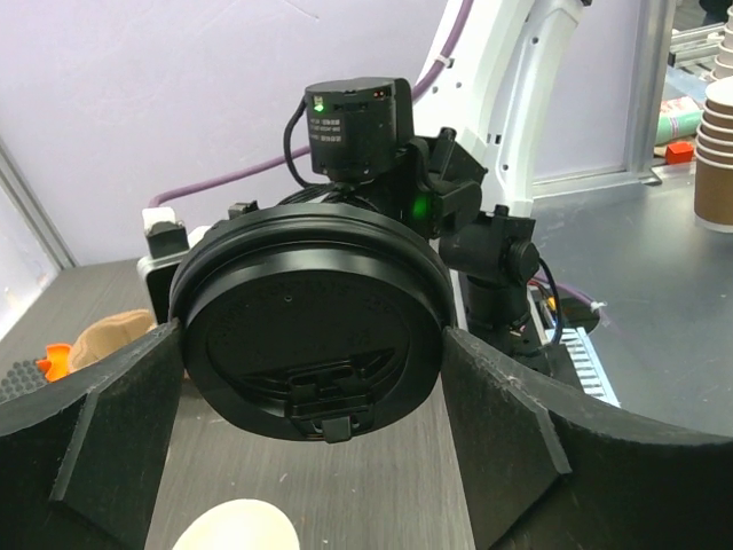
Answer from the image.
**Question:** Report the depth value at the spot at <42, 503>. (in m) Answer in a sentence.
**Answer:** In this image, the depth of the spot at <42, 503> is roughly 0.069 meters.

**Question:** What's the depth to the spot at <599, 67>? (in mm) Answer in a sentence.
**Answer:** The range from the camera to the spot at <599, 67> is 708 millimeters.

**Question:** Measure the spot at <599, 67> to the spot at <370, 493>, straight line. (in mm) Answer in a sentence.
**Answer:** The actual distance between the spot at <599, 67> and the spot at <370, 493> is close to 633 millimeters.

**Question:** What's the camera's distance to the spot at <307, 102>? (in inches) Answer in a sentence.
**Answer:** The spot at <307, 102> appears at a camera distance of 12.0 inches.

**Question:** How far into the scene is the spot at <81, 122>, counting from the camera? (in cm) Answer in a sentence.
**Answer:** The camera is separated from the spot at <81, 122> by 75.7 centimeters.

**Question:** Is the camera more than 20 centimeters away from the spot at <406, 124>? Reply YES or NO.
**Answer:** YES

